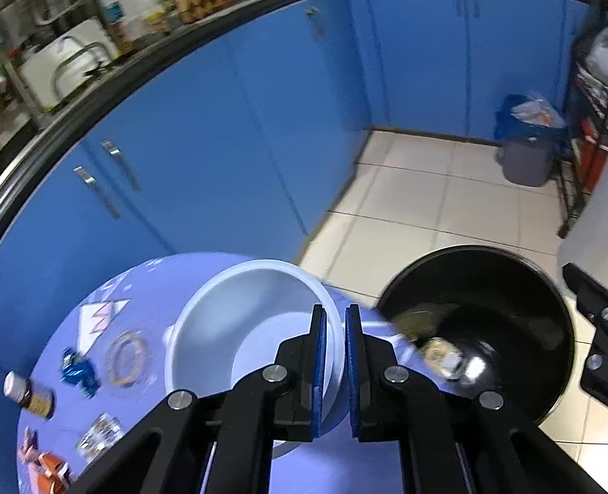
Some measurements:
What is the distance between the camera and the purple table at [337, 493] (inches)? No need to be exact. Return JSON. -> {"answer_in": 6}
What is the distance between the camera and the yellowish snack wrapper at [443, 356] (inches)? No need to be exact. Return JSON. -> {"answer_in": 17}
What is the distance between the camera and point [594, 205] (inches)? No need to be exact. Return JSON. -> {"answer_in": 20}
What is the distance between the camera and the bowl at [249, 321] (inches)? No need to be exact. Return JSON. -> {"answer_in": 6}
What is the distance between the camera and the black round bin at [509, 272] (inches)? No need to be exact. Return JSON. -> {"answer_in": 11}
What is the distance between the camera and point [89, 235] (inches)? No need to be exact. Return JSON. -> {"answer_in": 16}
